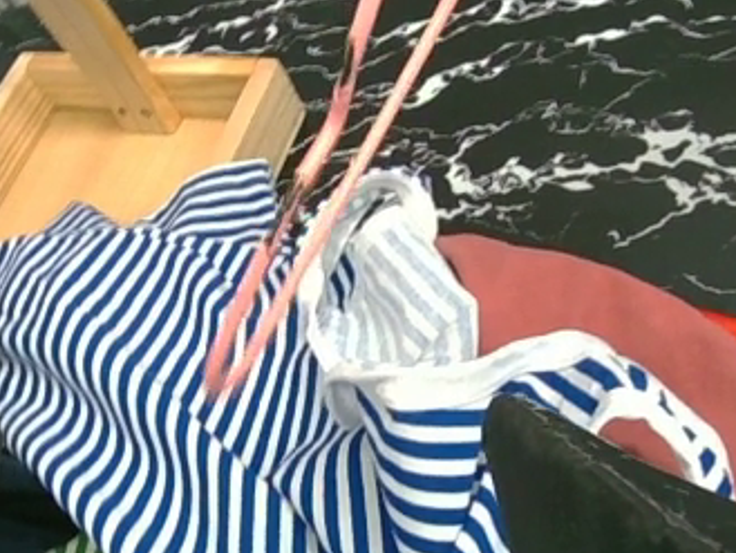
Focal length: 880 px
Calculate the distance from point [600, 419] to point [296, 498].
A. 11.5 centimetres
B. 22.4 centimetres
A
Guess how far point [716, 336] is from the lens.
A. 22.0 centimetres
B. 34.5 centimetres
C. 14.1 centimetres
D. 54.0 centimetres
B
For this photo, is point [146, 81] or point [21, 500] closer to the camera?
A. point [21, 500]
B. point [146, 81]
A
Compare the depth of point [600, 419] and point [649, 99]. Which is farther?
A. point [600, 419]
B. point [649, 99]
B
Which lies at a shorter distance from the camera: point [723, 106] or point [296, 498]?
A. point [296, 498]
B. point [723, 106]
A
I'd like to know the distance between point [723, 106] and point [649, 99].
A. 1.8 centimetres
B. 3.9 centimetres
B
